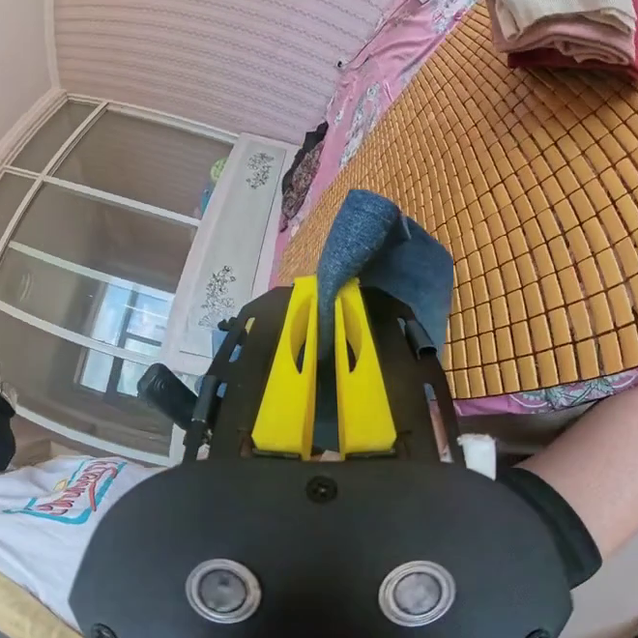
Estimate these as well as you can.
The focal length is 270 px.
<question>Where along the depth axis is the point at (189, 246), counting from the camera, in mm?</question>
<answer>1641 mm</answer>
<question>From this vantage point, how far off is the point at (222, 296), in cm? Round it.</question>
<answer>153 cm</answer>
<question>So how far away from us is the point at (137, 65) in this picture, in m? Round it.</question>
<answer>1.17 m</answer>
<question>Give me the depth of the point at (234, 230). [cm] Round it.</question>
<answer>164 cm</answer>
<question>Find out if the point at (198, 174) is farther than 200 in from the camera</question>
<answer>no</answer>
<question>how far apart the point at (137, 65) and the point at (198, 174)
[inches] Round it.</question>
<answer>42 in</answer>
